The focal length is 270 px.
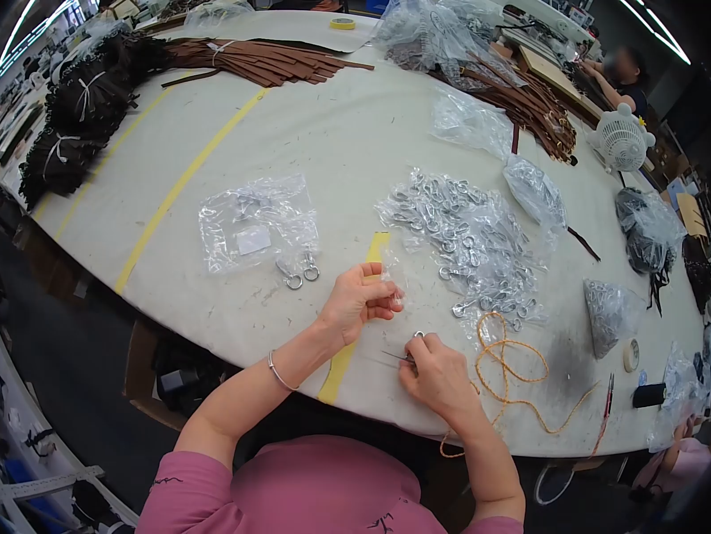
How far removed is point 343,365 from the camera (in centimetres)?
34.2

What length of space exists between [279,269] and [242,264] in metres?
0.058

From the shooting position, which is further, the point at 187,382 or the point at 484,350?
the point at 187,382

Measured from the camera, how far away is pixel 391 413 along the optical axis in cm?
32.7

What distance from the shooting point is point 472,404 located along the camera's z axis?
10.81 inches

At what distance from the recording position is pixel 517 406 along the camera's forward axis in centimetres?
34.4

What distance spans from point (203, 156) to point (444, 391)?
1.804ft

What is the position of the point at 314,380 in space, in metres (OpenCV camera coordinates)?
(-0.053, 0.149, 0.333)

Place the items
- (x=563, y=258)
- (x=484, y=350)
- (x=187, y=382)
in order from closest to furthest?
(x=484, y=350)
(x=563, y=258)
(x=187, y=382)

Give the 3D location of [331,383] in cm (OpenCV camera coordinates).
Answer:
(-2.9, 15.2, 33.3)

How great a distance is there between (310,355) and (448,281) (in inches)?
9.21

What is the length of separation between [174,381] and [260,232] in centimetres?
52.4

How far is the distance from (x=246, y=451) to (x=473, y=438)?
0.419m

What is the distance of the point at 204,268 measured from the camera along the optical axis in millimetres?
357

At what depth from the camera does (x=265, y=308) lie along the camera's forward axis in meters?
0.356

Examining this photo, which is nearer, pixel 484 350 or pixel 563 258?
pixel 484 350

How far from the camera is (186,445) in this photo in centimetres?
19.8

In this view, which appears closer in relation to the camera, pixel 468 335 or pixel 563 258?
pixel 468 335

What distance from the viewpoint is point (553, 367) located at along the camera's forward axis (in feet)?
1.242

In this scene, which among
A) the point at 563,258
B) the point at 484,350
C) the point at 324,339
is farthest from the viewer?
the point at 563,258

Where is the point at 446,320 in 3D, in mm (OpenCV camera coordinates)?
(134, 77, 382)

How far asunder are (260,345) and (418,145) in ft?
1.485

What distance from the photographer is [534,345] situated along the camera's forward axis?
386 millimetres
